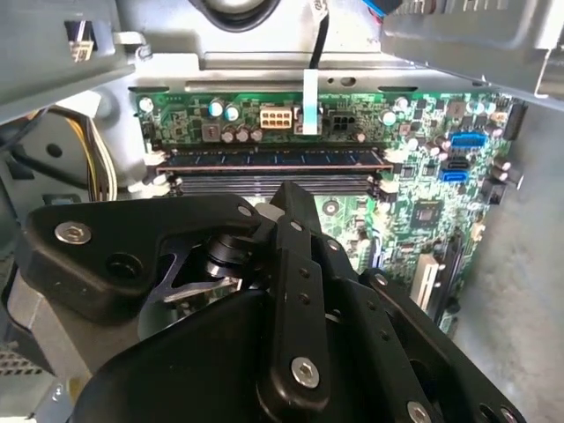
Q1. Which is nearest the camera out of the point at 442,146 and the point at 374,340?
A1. The point at 374,340

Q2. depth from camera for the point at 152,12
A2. About 199 mm

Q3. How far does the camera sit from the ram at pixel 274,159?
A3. About 205 mm

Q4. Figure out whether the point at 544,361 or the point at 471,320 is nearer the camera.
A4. The point at 544,361

